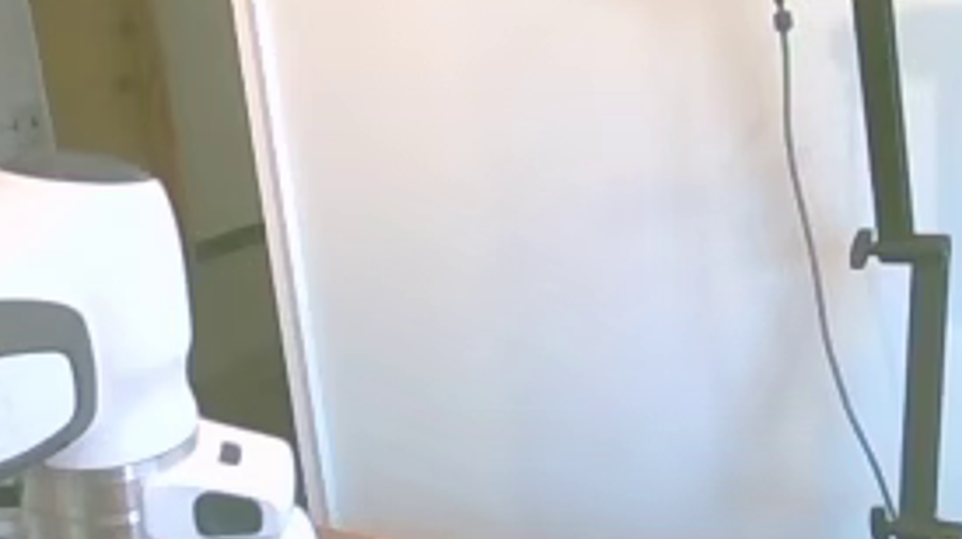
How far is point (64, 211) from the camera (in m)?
0.566
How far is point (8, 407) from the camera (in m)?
0.547
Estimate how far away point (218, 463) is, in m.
0.643
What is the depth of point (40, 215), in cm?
56.4
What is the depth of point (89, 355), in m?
0.570
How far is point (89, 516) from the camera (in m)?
0.617
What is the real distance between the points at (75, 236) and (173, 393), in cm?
9.1
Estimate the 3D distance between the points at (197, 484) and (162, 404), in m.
0.040
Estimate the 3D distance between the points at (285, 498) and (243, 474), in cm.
2.3
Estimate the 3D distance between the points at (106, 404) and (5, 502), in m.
0.097
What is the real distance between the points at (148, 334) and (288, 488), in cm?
10.2
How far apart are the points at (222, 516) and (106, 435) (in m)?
0.067
